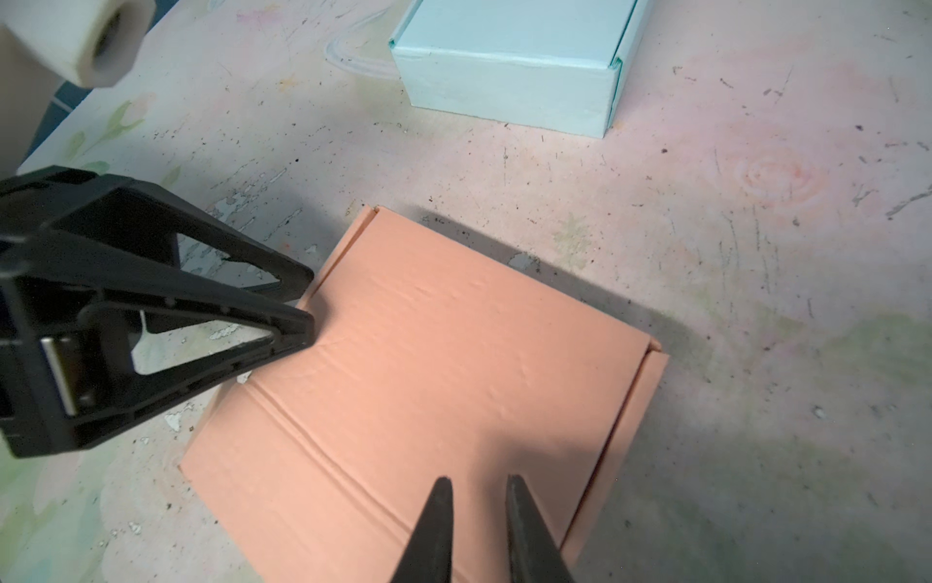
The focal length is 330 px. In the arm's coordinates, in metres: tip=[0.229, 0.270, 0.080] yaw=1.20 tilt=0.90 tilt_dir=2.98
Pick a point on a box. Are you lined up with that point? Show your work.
Box: pixel (519, 61)
Where the gripper would land if it went straight down: (486, 486)
Error right in the image: about 0.023 m
Error up in the image: about 0.208 m
Image right, in the arm's axes = (cos(yaw), sin(yaw)) = (cos(1.20), sin(1.20)) = (0.362, 0.932)
Image up, in the arm's axes = (-sin(yaw), cos(yaw)) = (-0.932, 0.362)
Move = error right * image right + error up * image up = 0.023 * (0.362, 0.932) + 0.208 * (-0.932, 0.362) = (-0.186, 0.097) m
New position = tip + move = (0.229, 0.270) + (-0.186, 0.097) = (0.043, 0.367) m
Distance to move = sqrt((-0.186)^2 + 0.097^2) = 0.210 m
Lined up (within 0.02 m)? 0.210 >= 0.02, so no
